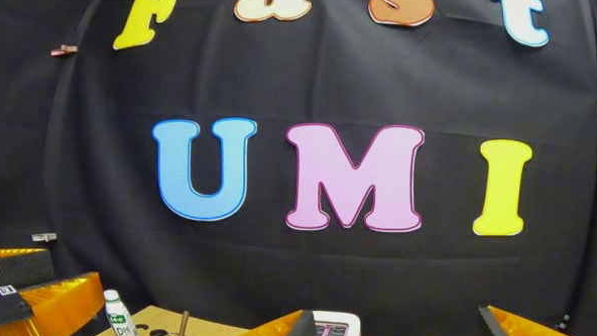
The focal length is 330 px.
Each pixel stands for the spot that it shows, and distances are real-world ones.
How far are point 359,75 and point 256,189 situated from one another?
46.2 cm

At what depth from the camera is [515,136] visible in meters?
0.773

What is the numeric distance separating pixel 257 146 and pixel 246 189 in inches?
5.39

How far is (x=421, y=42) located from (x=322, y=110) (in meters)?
0.374

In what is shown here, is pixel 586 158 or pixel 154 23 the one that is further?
pixel 154 23

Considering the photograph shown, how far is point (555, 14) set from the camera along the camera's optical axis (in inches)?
29.15

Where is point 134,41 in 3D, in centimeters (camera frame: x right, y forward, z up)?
(-60.9, 94.8, 47.5)

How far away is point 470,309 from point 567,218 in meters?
0.445

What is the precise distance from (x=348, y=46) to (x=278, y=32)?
0.723ft

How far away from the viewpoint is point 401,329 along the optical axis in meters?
0.824

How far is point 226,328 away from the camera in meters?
0.814

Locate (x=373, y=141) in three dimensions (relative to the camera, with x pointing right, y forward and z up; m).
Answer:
(0.201, 0.859, 0.081)

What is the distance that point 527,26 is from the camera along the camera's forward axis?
766 mm

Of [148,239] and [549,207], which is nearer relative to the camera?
[549,207]

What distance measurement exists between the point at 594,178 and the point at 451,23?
2.418 ft

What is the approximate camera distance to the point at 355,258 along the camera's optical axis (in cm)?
86.0

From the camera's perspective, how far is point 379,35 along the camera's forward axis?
87.2cm

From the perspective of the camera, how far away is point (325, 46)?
2.925 feet

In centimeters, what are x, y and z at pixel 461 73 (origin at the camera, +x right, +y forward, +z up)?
(45.4, 81.7, 31.9)

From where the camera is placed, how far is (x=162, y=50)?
0.922 meters
